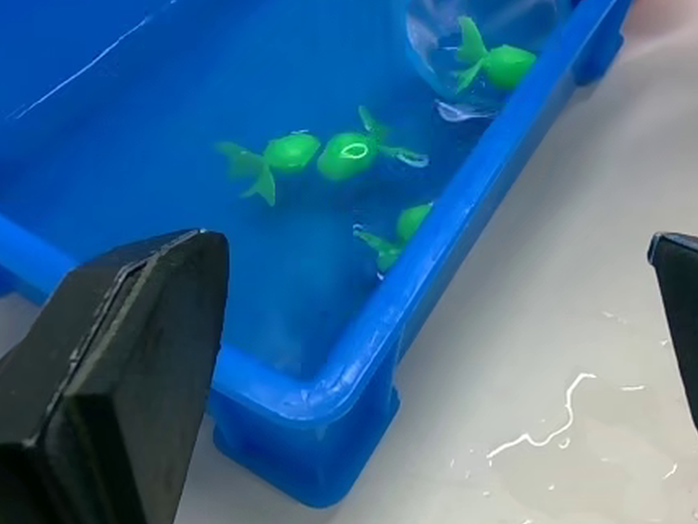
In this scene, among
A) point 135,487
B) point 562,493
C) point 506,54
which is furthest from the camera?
point 506,54

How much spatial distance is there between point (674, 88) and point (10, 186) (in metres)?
0.29

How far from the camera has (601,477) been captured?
0.20m

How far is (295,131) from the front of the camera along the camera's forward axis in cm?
25.6

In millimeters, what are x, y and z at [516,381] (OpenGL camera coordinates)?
(58, -41, -216)

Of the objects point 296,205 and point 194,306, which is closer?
point 194,306

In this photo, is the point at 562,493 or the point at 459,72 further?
the point at 459,72

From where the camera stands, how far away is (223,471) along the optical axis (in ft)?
0.65

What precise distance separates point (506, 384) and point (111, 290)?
17.0 centimetres

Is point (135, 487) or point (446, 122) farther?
point (446, 122)

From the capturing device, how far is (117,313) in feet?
0.22

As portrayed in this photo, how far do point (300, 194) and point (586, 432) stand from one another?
5.18 inches

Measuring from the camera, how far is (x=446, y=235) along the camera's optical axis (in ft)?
0.53

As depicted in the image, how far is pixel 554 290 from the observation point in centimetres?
23.6

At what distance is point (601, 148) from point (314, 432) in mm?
193

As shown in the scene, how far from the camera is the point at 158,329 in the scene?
69mm

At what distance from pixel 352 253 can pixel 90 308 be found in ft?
0.55

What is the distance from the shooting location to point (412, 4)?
0.26 meters

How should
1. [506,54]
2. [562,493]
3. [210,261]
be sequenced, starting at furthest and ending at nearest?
[506,54]
[562,493]
[210,261]

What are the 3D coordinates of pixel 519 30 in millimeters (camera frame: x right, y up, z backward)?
(75, 102, -278)

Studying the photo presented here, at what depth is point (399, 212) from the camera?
24.1 centimetres

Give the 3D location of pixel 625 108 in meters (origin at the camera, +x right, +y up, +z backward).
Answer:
(0.129, 0.072, -0.290)

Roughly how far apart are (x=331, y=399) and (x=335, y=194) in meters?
0.12
